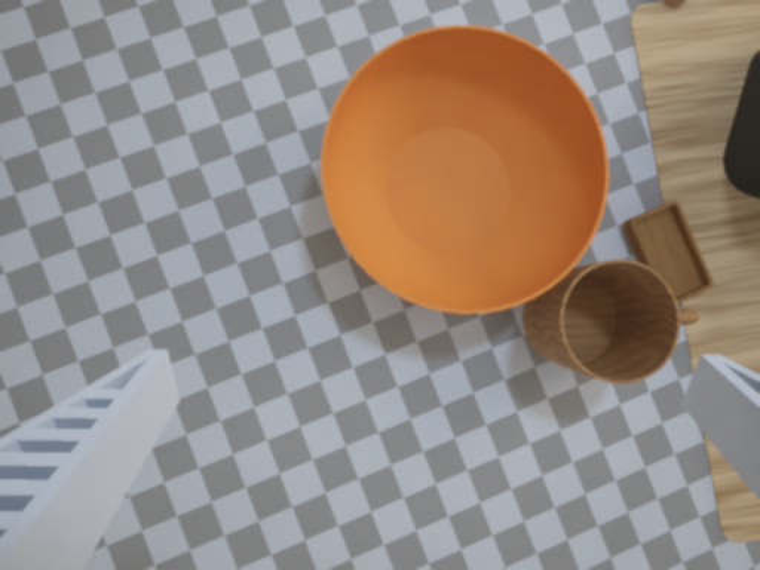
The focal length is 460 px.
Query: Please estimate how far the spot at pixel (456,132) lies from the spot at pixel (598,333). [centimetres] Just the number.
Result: 19.2
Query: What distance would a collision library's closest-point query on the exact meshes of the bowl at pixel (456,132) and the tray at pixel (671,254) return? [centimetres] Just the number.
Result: 6.2
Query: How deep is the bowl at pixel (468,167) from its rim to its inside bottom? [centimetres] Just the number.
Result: 5.9
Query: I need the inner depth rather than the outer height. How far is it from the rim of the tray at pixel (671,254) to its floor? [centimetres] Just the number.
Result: 0.8
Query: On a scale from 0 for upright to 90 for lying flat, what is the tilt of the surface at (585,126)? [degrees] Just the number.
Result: 7
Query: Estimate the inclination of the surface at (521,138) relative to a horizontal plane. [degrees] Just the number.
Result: 36
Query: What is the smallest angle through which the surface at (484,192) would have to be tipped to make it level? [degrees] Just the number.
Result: 0
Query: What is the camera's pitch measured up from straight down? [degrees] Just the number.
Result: 5
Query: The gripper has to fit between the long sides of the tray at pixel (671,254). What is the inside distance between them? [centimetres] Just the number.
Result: 3.7
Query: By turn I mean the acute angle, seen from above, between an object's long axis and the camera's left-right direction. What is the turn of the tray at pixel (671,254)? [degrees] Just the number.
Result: 67
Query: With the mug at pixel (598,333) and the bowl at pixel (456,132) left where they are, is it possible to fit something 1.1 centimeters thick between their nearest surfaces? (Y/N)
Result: N
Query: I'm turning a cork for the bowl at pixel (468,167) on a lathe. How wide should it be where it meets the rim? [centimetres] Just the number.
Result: 18.4
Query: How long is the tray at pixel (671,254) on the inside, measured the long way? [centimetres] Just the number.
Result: 6.9
